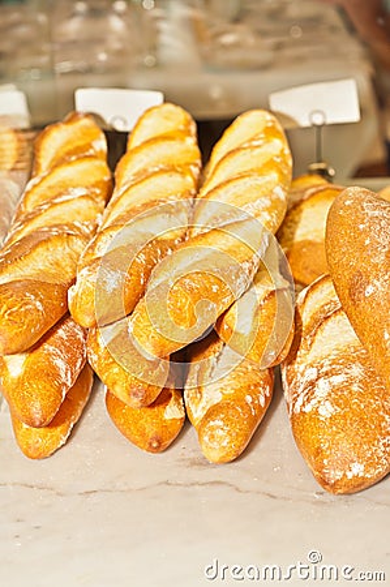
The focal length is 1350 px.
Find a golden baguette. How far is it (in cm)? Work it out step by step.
Position in the image: (218, 236)
Endpoints: (158, 356), (278, 124)
Apparent size = √((278 − 158)² + (356 − 124)²) = 261 px
Actual size ≈ 24.9 cm
Depth = focal length × actual size ÷ apparent size = 1350 × 24.9 ÷ 261 = 128.8 cm
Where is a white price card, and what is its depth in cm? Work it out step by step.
Position in the image: (317, 103)
Endpoints: (270, 107), (358, 99)
Apparent size = √((358 − 270)² + (107 − 99)²) = 88 px
Actual size ≈ 11.7 cm
Depth = focal length × actual size ÷ apparent size = 1350 × 11.7 ÷ 88 = 179.5 cm
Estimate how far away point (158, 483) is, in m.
1.221
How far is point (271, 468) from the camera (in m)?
1.234
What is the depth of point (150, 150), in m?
1.533
